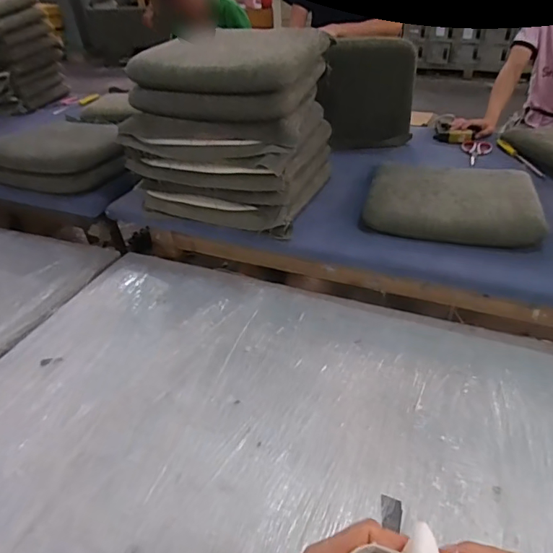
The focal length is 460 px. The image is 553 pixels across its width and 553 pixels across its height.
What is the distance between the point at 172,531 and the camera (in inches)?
29.94

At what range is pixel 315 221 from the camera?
4.183 ft

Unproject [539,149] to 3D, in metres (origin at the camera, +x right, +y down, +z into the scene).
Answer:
(0.843, -0.408, 1.476)

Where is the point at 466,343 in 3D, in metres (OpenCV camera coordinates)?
(0.432, 0.152, 1.050)

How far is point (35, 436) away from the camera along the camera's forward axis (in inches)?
36.08

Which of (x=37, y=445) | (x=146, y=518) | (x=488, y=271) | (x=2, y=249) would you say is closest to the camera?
(x=146, y=518)

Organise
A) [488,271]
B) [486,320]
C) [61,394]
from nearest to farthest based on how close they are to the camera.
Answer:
[61,394] < [488,271] < [486,320]

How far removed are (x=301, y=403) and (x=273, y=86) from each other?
2.301 ft

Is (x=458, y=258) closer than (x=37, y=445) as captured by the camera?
No

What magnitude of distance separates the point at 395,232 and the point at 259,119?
0.441m

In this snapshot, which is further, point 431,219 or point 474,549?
point 431,219

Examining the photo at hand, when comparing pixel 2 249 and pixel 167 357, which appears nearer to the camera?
pixel 167 357

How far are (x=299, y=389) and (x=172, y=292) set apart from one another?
1.582 feet

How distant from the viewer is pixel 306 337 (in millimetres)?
1112

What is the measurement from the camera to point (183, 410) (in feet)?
3.146

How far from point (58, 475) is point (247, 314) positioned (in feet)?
1.752

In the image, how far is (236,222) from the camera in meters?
1.263

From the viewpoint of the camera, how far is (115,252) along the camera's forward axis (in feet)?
4.900

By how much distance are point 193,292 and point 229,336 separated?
20.5 centimetres

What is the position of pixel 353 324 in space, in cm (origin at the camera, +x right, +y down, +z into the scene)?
(18.9, 11.8, 113.4)

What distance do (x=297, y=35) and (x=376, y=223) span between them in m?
0.528

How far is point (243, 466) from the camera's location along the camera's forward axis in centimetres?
84.9

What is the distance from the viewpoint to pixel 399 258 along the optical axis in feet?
3.937
